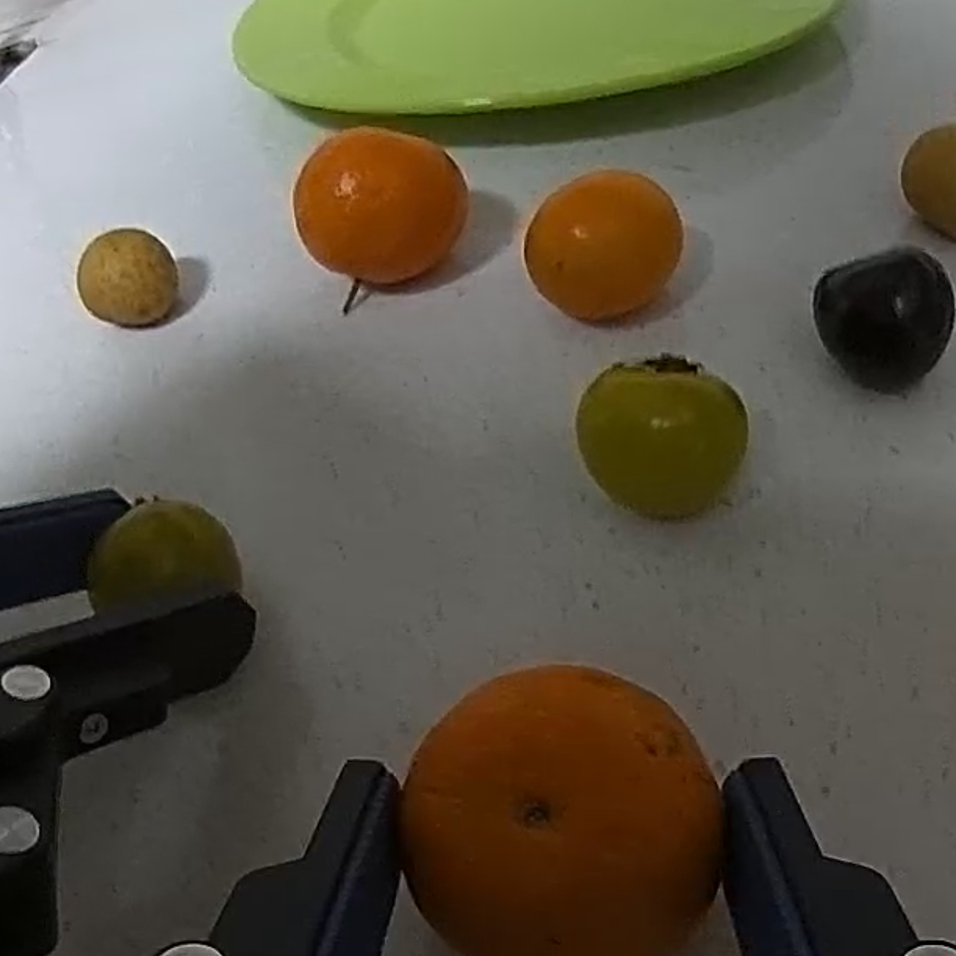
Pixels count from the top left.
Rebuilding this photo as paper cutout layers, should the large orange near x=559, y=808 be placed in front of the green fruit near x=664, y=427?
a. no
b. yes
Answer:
b
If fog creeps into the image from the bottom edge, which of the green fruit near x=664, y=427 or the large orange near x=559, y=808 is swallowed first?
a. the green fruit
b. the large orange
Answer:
b
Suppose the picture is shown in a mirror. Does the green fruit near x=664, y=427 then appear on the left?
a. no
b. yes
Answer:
b
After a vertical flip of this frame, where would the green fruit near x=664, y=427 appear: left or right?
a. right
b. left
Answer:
a
